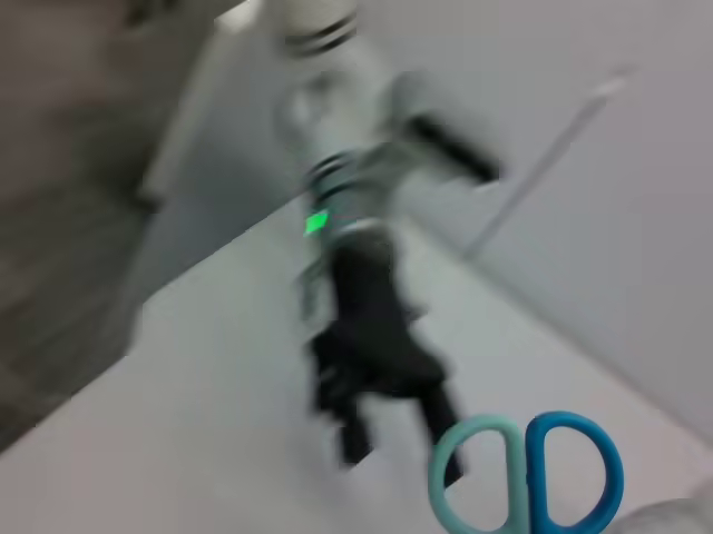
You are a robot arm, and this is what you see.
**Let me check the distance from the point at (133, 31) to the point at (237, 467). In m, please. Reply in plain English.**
Somewhere around 1.950 m.

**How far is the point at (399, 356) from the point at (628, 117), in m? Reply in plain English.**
Roughly 0.477 m in a straight line.

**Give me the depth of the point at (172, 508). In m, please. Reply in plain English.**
Its depth is about 0.379 m.

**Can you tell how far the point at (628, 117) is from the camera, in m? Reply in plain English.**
Somewhere near 0.724 m.

